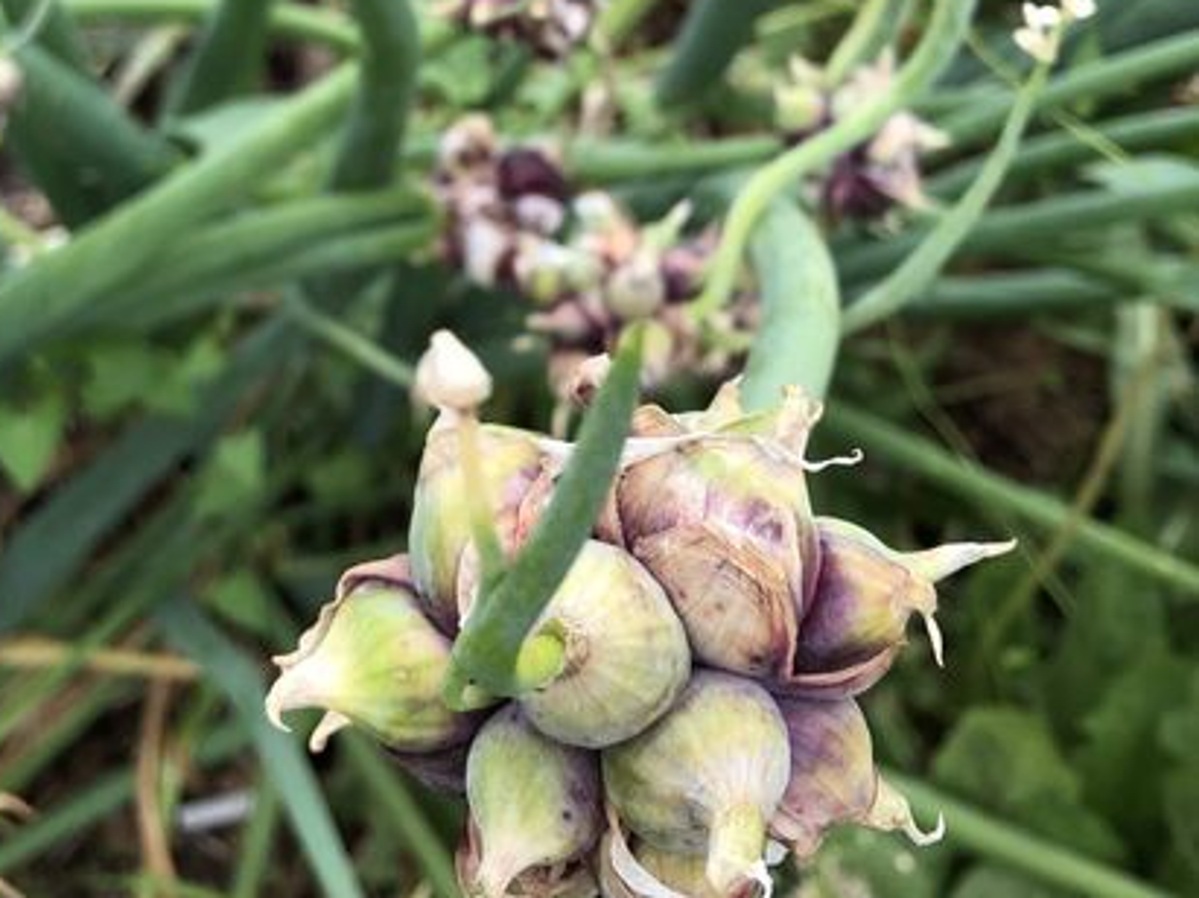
Which of the two, the curved green stalk at (932, 39) or the onion bulbil cluster at (637, 669), is further from the camera?

curved green stalk

